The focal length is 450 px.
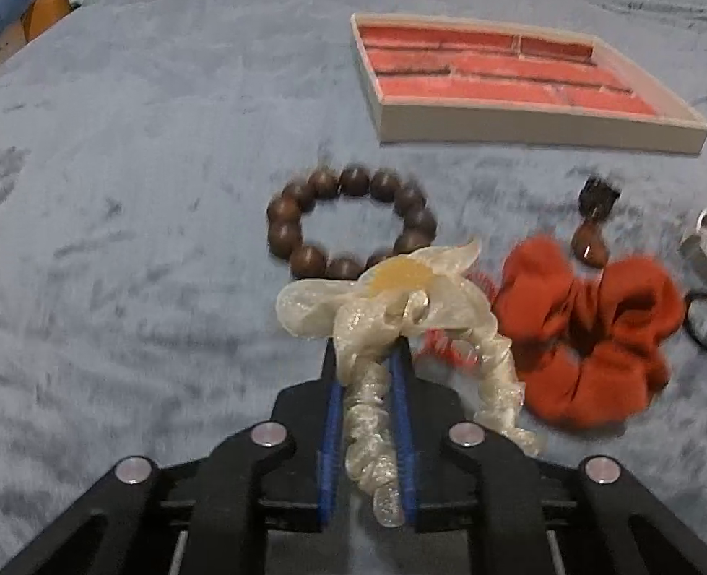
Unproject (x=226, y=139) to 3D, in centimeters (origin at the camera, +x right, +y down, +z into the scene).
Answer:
(-9.6, -10.9, 31.1)

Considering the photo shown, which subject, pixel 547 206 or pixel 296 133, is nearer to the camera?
pixel 547 206

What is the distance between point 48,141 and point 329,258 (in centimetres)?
29.0

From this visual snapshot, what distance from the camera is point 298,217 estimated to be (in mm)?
244

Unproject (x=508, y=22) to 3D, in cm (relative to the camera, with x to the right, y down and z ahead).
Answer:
(23.8, -39.8, 55.9)

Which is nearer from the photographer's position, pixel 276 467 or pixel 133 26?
pixel 276 467

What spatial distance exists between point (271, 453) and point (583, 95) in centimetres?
46.6

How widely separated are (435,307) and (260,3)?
65.2 cm

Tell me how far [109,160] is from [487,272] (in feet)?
0.918

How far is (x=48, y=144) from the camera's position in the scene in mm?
309

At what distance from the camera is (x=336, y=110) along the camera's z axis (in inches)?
13.44

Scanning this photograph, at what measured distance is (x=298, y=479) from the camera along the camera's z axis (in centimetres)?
7.3

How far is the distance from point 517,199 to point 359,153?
11.3cm

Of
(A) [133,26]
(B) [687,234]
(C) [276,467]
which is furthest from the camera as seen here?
(A) [133,26]

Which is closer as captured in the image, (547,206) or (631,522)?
(631,522)

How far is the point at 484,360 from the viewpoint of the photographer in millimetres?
129

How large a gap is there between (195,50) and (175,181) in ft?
0.894

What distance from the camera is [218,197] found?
26.8cm

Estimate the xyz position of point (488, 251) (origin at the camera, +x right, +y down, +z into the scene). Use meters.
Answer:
(0.075, -0.019, 0.240)

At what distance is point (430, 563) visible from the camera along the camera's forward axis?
0.138 m

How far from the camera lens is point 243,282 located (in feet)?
0.739

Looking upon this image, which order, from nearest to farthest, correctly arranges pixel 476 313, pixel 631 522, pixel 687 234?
1. pixel 631 522
2. pixel 476 313
3. pixel 687 234

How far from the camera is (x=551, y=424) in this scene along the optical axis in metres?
0.173
